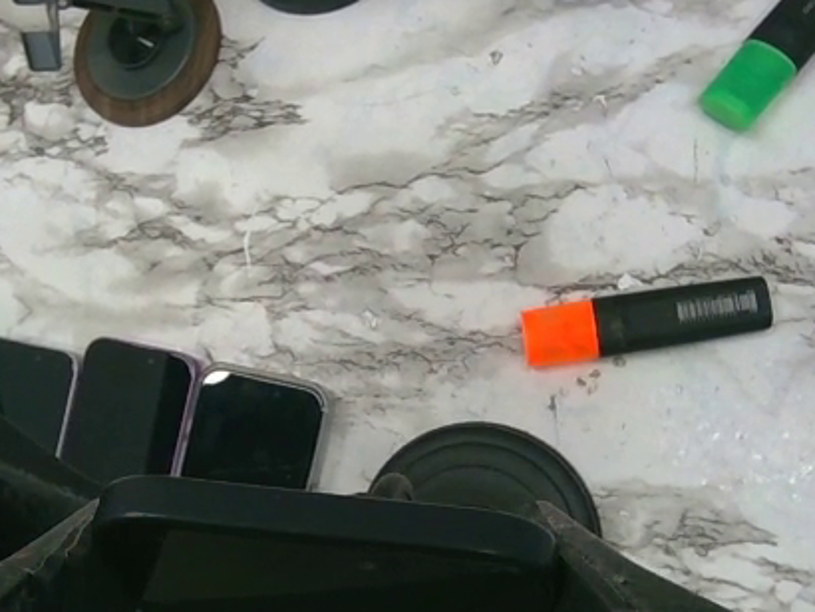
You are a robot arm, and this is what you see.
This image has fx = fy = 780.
real length of the orange marker ... 11cm.
the black rectangular phone at (24, 382) ↔ the orange marker at (577, 332) distance ... 30cm.
estimated width of the orange marker ... 3cm.
the black rectangular phone at (24, 382)/the orange marker farther from lens ... The black rectangular phone.
